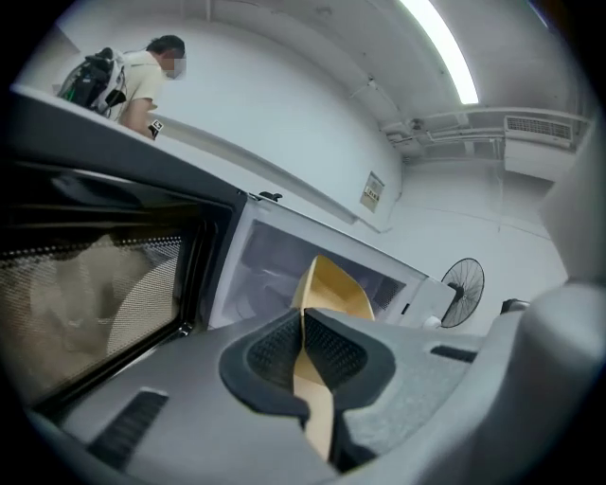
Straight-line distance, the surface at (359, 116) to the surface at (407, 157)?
approximately 4.6 feet
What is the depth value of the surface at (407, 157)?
approximately 7.5 feet
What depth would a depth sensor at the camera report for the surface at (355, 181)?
approximately 6.6 feet
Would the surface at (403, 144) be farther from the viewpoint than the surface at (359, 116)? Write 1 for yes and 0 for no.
1
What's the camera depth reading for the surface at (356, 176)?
approximately 6.6 feet
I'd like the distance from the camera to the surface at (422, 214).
approximately 6.6 feet
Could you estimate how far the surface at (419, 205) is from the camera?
approximately 6.8 feet
